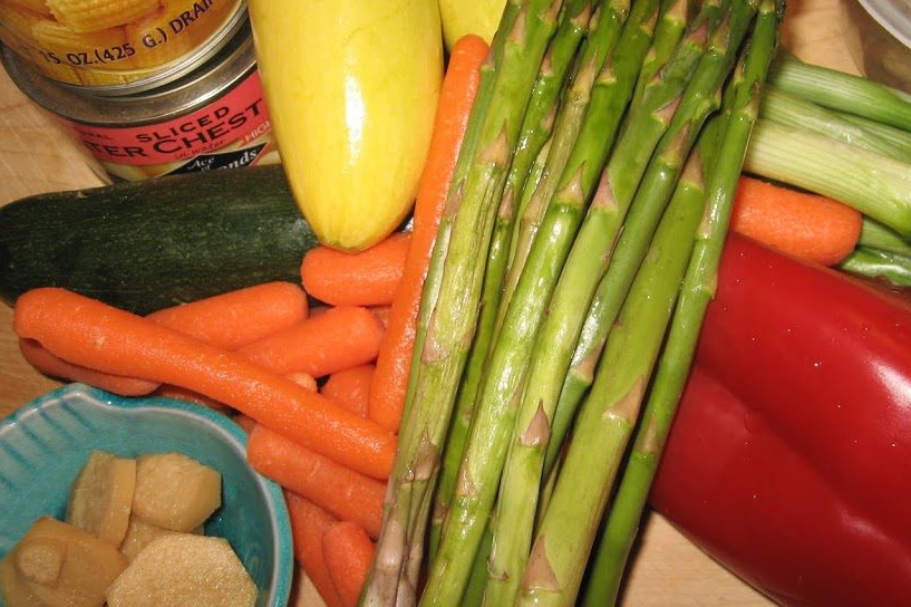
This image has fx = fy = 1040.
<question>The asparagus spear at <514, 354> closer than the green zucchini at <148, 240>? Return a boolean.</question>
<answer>true</answer>
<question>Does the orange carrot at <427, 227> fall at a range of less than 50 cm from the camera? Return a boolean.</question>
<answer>true</answer>
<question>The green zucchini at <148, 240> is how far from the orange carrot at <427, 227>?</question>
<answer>93 mm</answer>
